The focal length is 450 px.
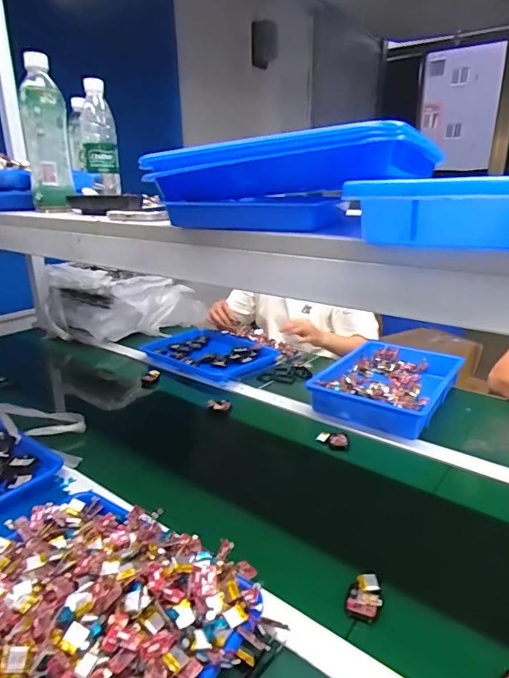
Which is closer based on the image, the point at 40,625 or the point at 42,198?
the point at 40,625

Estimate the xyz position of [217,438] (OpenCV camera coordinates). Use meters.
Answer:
(-0.092, 0.250, 1.123)

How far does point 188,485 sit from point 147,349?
1.220 ft

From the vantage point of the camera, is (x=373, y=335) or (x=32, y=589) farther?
(x=373, y=335)

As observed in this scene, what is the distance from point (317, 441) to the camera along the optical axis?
2.725 ft

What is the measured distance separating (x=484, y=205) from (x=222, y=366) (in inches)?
33.91

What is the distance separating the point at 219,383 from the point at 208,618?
62.5 centimetres

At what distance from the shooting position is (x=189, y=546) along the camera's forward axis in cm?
53.1

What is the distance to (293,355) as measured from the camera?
1188mm

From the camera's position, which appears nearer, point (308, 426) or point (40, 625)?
point (40, 625)

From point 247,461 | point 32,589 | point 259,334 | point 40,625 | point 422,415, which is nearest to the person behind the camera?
point 40,625

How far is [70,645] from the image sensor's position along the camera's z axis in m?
0.40

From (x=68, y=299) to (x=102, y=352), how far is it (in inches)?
7.53

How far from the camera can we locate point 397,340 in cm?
254.8

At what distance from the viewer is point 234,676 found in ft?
1.39

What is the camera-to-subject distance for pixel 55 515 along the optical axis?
0.60m

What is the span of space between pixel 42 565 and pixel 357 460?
519 mm

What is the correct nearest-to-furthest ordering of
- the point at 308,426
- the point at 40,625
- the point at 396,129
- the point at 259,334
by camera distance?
the point at 396,129 → the point at 40,625 → the point at 308,426 → the point at 259,334

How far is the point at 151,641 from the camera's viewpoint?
402 millimetres

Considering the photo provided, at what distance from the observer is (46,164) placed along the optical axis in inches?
25.55

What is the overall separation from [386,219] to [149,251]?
0.30 meters

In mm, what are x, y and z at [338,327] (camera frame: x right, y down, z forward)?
(250, -35, 1341)

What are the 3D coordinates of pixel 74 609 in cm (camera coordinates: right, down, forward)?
(-17.4, 26.2, 43.5)
